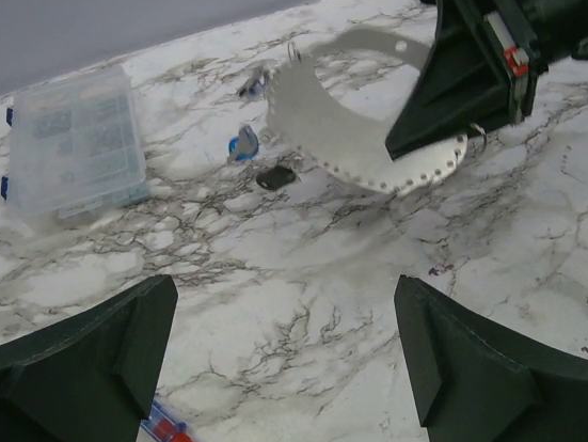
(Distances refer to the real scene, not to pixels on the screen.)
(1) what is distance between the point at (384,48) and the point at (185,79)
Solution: 34.7 cm
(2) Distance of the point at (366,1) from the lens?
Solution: 66.3 cm
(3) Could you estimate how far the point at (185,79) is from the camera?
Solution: 58.2 cm
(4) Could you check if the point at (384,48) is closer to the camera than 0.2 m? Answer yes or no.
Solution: no
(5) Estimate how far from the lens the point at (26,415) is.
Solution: 6.9 cm
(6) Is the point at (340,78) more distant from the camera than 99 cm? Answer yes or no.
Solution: no
